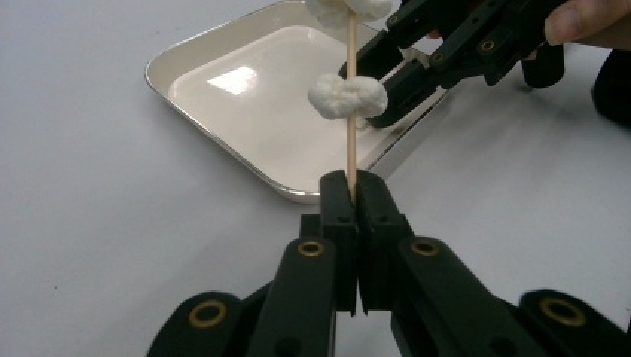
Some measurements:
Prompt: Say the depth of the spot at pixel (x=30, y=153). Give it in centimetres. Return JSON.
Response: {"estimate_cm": 16.8}

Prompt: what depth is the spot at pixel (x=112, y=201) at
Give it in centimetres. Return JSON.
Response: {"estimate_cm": 15.5}

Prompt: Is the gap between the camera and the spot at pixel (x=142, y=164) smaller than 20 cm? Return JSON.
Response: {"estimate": true}

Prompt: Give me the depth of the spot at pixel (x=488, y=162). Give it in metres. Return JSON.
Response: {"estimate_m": 0.190}

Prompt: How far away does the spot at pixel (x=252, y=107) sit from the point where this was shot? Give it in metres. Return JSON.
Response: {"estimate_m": 0.201}

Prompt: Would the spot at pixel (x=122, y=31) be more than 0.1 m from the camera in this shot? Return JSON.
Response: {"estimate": true}

